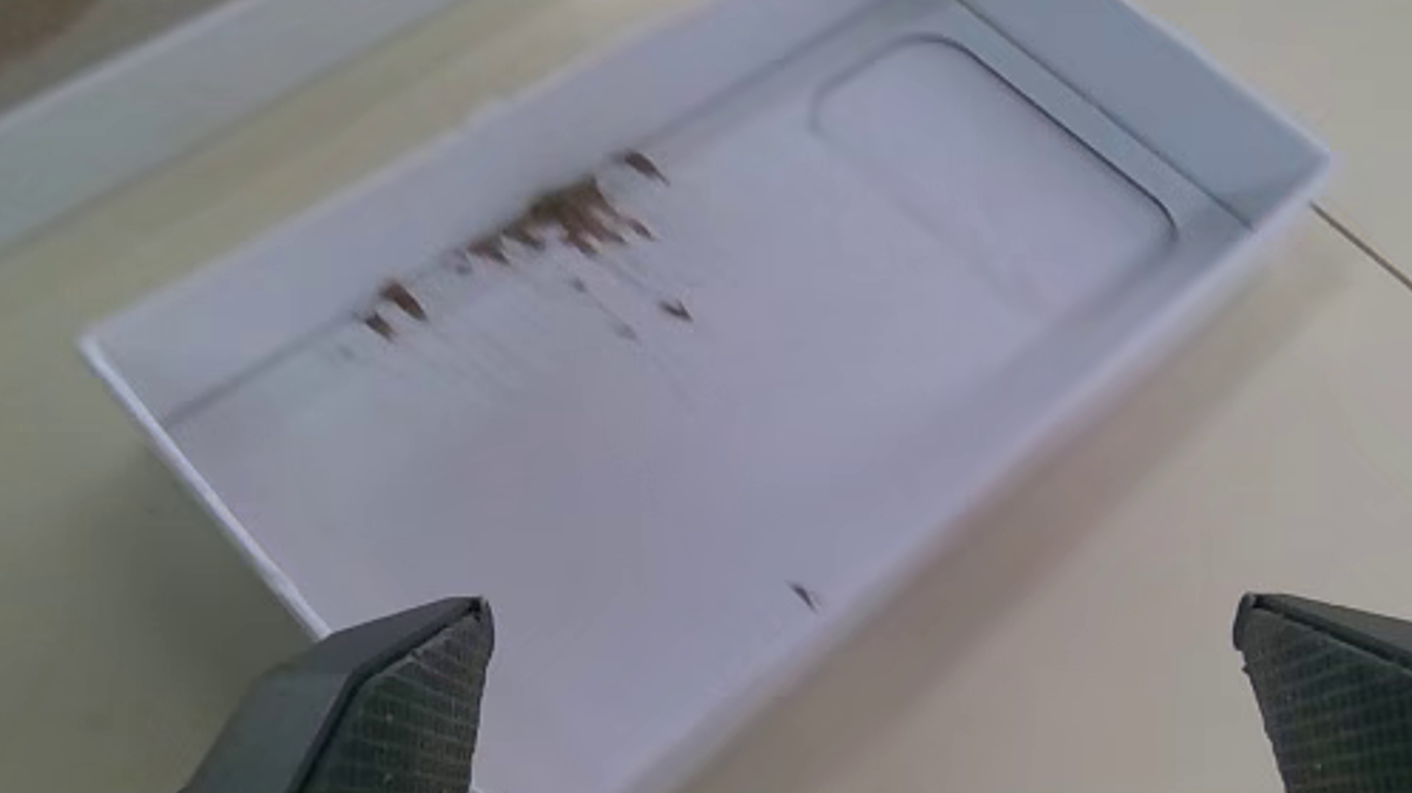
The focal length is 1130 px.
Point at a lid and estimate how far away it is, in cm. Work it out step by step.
Location: (703, 359)
Edges: (555, 79), (944, 547)
Size in the image = √((944 - 555)² + (547 - 79)²) = 609 px
Real size ≈ 14.8 cm
Depth = focal length × real size / size in the image = 1130 × 14.8 / 609 = 27.5 cm
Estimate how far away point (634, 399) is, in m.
0.27
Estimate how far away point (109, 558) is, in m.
0.23
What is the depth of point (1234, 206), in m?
0.32
